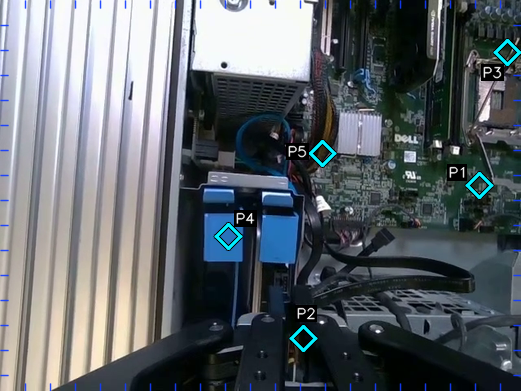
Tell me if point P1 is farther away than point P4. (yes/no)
yes
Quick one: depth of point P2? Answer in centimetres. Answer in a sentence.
The camera is separated from point P2 by 11.6 cm.
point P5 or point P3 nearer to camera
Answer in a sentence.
Between point P5 and point P3, the lens is nearest to point P5.
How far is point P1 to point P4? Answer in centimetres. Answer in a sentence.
In the real scene, point P1 and point P4 are separated by 30.4 cm, point to point.
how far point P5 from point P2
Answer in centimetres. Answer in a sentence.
The direct distance between point P5 and point P2 works out to 16.5 cm.
